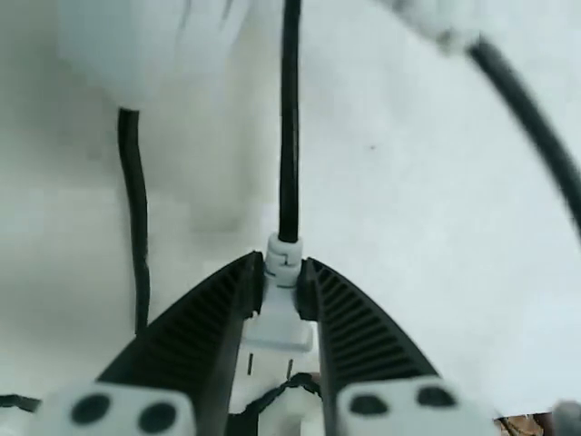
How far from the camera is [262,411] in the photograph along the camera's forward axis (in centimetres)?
25.0

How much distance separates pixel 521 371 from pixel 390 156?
19.0 cm

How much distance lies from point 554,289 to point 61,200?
202mm

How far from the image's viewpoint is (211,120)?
0.118 meters

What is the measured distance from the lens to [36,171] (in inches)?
5.14

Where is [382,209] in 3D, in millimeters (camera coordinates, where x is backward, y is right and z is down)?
(-145, 34, -1)

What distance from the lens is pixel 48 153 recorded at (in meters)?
0.126

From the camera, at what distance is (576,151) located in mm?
128

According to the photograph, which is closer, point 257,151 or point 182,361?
point 182,361

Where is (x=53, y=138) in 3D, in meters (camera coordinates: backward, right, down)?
(-0.122, -0.068, -0.022)

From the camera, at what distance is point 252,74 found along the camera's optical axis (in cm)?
10.8

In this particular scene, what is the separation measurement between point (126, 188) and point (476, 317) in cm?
16.6

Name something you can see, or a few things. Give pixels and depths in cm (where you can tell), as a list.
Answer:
- blurred white block [145, 55]
- white two-prong plug [278, 318]: 13.1 cm

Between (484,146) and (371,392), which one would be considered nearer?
(371,392)

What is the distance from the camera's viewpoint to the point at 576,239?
0.519 feet

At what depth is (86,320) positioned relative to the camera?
19.3 cm

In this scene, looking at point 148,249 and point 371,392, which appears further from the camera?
point 148,249

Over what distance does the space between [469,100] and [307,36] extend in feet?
0.161
